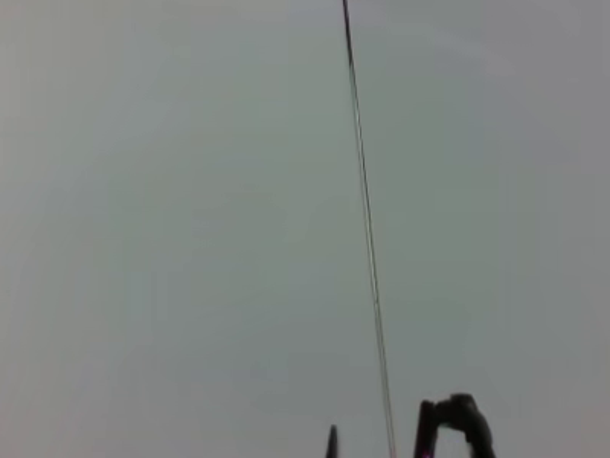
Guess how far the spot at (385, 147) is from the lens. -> About 83.3 centimeters from the camera.
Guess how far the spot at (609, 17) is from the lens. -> About 84.4 centimeters from the camera.
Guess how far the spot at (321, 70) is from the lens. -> About 85.5 centimeters from the camera.
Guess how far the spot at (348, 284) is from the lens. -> About 80.4 centimeters from the camera.
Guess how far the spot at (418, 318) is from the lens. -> About 79.2 centimeters from the camera.
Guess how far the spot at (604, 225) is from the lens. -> About 80.3 centimeters from the camera.
